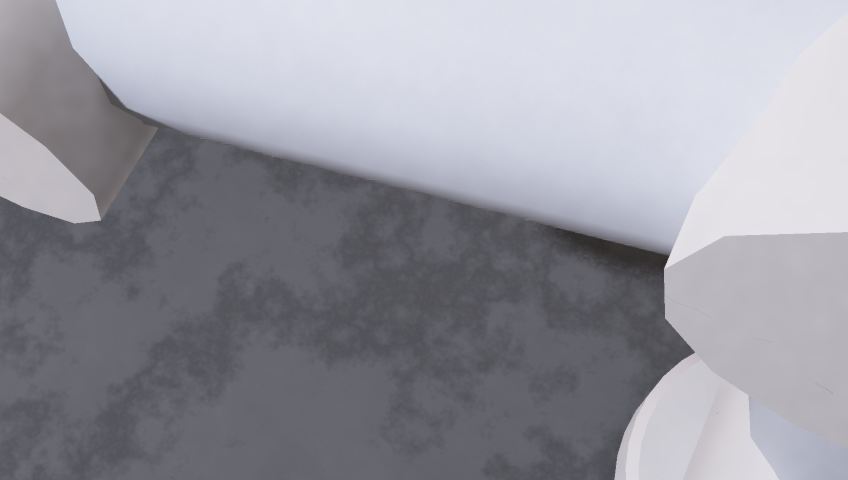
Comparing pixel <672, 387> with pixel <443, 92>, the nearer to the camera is pixel <443, 92>.
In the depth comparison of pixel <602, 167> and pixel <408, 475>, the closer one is pixel <602, 167>.
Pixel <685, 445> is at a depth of 406mm.
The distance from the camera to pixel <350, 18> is 178mm.
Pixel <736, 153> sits 155mm from the camera.
